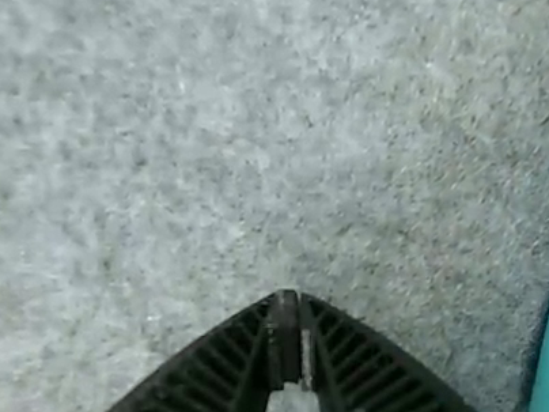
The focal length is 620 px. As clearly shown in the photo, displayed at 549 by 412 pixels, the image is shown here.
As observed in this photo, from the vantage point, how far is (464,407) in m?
0.091

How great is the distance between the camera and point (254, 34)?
12.2cm

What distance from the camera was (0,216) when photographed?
0.123 m

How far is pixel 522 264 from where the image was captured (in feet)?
0.444

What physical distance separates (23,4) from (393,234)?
84 millimetres

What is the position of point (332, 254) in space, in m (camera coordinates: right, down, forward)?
(0.012, 0.010, 0.131)

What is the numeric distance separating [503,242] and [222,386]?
2.82 inches

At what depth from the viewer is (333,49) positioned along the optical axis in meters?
0.124

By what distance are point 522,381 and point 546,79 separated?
6.9cm

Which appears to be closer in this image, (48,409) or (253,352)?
(253,352)

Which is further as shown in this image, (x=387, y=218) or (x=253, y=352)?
(x=387, y=218)

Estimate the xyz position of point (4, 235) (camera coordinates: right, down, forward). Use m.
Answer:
(-0.052, 0.006, 0.124)

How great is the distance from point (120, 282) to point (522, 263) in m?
0.087

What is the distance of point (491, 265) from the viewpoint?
0.442 ft

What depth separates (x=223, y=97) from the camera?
0.123 metres

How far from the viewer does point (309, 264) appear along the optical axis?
0.428 feet

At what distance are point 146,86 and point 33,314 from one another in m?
0.050

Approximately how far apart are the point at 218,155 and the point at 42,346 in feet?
0.170

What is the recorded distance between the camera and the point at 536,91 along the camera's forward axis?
129 mm

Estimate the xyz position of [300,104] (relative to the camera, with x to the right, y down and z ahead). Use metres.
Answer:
(0.005, -0.021, 0.125)
